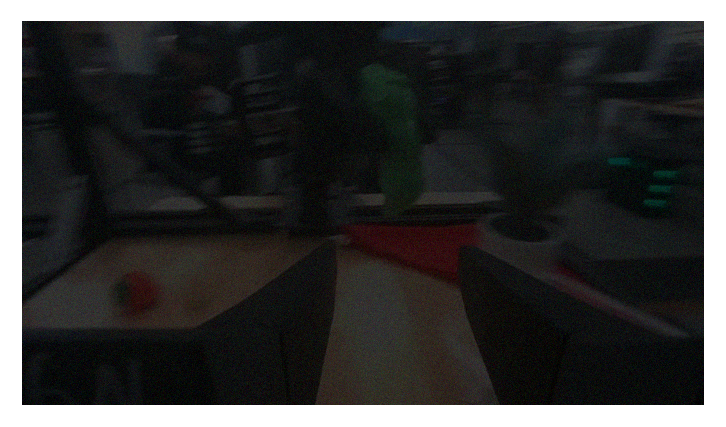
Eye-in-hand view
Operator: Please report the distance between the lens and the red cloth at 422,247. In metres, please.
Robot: 0.543 metres.
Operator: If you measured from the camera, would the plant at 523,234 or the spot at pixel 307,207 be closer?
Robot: The plant at 523,234.
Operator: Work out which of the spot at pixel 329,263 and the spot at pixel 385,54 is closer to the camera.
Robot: The spot at pixel 329,263.
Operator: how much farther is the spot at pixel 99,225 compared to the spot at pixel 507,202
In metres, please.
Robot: 0.134 metres.
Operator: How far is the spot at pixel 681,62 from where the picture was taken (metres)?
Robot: 3.088 metres.
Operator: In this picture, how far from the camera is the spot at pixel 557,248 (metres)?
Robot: 0.428 metres.
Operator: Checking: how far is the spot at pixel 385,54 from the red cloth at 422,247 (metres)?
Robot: 0.331 metres.
